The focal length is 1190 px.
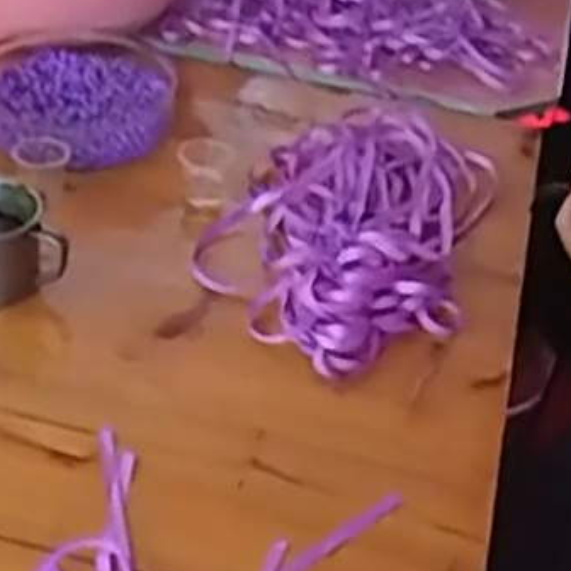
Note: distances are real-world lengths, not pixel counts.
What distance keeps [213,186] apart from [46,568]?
0.456m

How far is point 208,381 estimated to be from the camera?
93.1cm

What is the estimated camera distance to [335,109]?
131.1cm

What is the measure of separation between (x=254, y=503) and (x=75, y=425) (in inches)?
5.78

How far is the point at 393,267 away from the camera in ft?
3.280

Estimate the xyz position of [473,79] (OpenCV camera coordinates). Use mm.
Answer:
(219, -240, 1371)

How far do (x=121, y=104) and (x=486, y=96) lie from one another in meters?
0.419

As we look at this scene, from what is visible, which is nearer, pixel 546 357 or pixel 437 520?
pixel 437 520

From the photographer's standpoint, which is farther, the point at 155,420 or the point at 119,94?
the point at 119,94

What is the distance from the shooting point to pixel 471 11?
4.888 feet

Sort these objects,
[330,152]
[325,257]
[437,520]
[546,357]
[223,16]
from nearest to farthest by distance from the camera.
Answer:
[437,520]
[325,257]
[330,152]
[223,16]
[546,357]

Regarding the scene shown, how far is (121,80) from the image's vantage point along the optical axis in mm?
1248

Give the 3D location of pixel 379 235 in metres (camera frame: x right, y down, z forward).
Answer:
(0.081, -0.043, 1.015)

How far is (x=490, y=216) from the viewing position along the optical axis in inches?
44.68

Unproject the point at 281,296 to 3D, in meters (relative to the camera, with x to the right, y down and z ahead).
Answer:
(-0.003, 0.009, 1.000)

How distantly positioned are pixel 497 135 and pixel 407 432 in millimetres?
451

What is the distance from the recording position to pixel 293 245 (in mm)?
1052

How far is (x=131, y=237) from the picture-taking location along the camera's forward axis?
3.581 ft

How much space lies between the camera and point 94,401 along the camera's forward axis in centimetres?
90.5

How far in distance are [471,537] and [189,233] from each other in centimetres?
43.1

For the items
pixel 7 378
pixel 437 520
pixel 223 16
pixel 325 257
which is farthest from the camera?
pixel 223 16

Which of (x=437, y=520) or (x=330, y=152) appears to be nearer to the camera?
(x=437, y=520)

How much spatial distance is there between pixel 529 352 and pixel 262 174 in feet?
2.516
